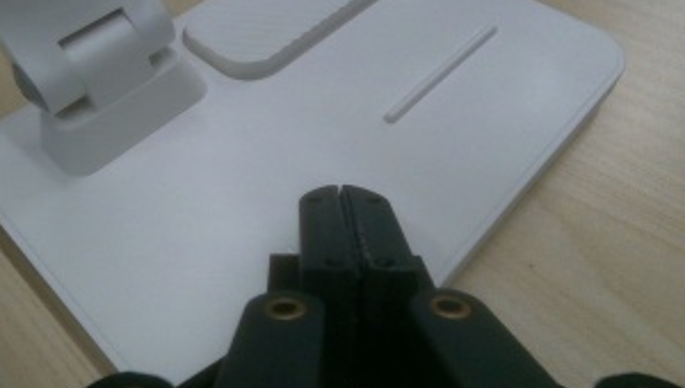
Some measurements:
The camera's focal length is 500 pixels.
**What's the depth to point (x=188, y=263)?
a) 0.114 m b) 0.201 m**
a

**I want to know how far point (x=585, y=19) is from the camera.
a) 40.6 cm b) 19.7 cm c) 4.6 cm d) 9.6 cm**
b

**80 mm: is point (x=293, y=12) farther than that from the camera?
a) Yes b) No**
a

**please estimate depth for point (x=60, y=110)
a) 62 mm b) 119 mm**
b

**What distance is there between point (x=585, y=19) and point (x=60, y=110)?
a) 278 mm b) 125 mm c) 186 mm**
c

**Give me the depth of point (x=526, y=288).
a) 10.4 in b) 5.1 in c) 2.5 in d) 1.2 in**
b

